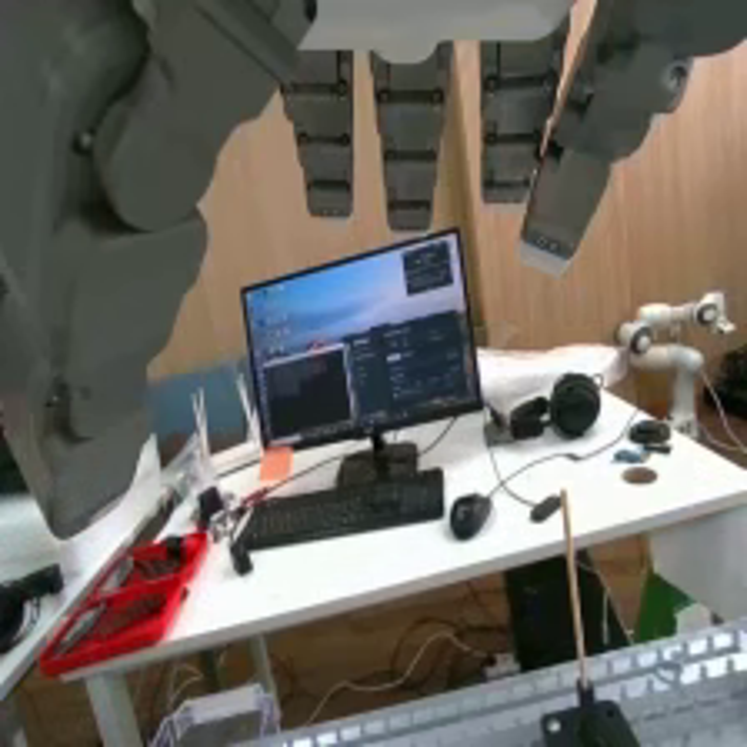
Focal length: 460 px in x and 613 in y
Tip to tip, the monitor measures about 20.9 inches.
